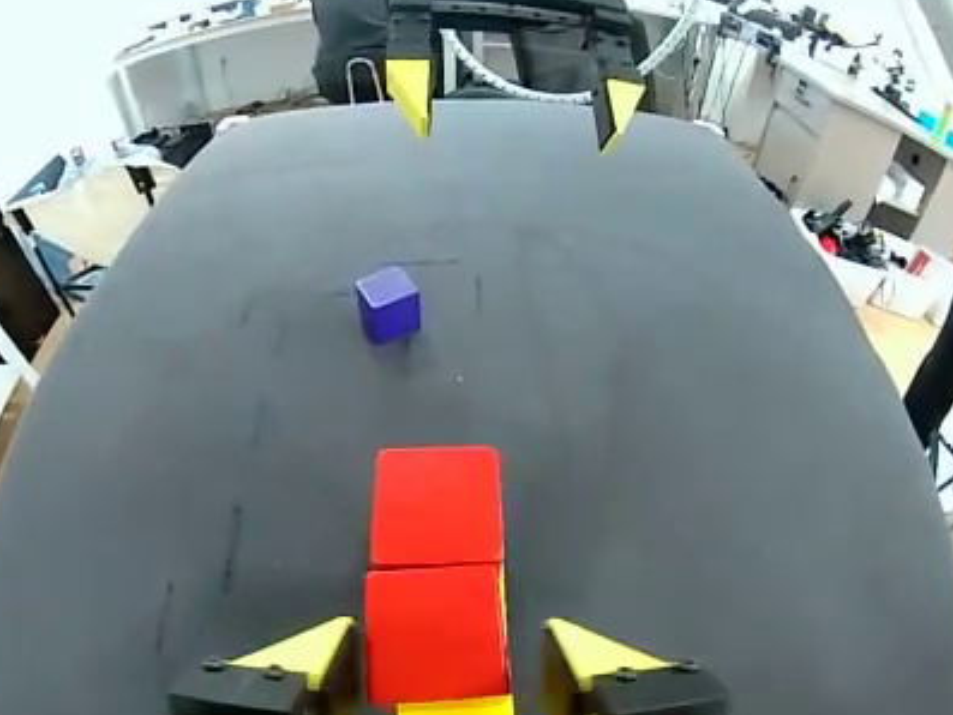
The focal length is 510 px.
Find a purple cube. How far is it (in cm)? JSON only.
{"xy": [385, 293], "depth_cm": 29.0}
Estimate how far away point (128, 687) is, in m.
0.191
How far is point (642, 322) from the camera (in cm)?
31.8
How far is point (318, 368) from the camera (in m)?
0.300
